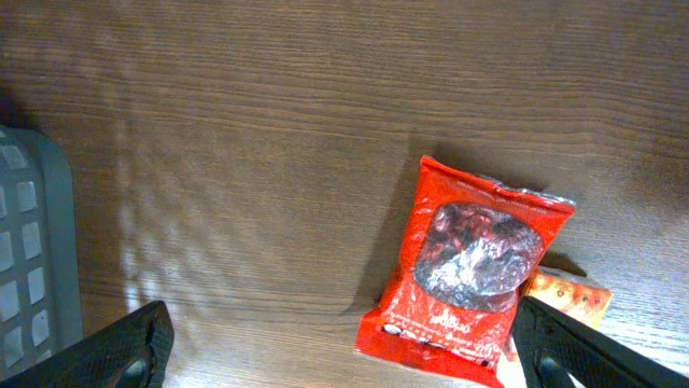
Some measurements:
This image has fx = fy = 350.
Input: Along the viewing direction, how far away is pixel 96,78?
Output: Roughly 28.7 centimetres
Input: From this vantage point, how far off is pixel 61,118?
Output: Roughly 29.6 centimetres
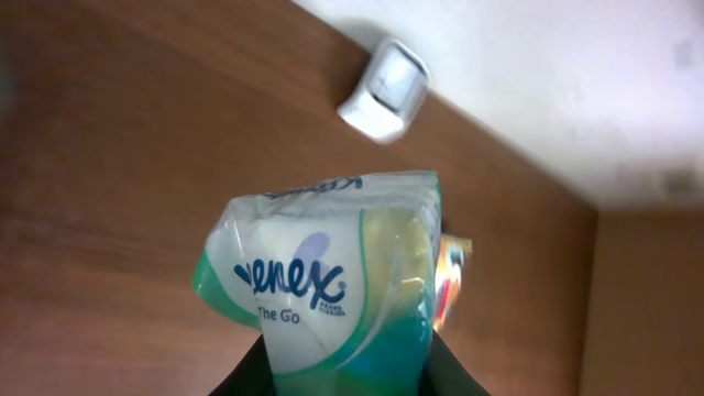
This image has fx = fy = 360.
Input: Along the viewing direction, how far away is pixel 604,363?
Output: Roughly 88.7 centimetres
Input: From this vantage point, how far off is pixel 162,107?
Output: Roughly 43.5 centimetres
